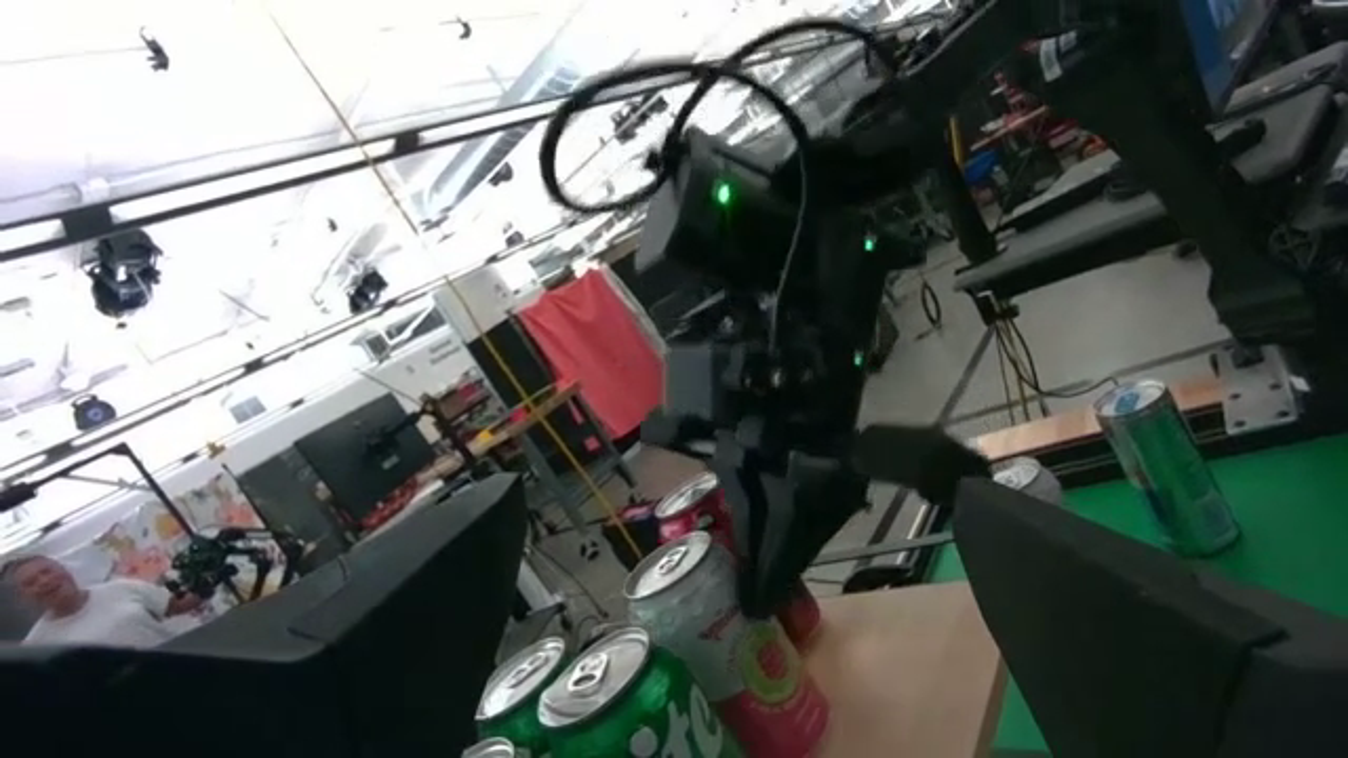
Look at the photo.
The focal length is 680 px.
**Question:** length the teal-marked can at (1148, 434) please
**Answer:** Around 14.1 cm long.

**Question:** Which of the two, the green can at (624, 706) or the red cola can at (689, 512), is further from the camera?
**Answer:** Farther: the red cola can

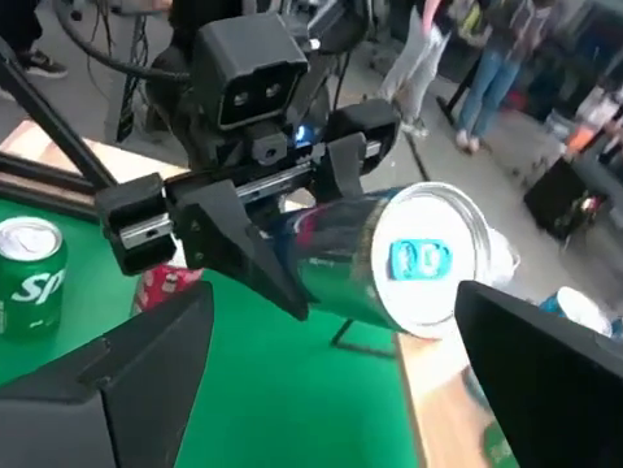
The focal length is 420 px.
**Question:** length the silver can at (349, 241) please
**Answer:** Around 7.7 cm long.

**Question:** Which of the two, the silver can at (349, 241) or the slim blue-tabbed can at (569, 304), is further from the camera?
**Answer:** Farther: the slim blue-tabbed can

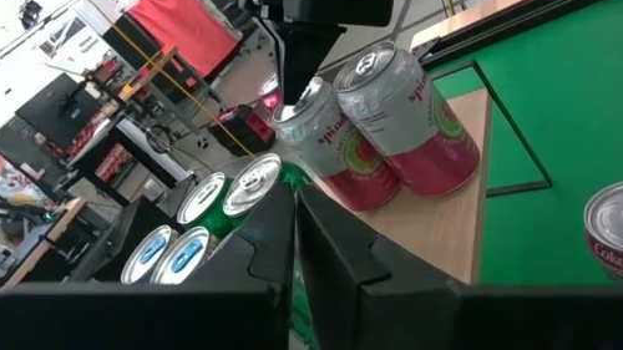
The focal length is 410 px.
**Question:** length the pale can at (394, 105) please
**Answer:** Around 12.2 cm long.

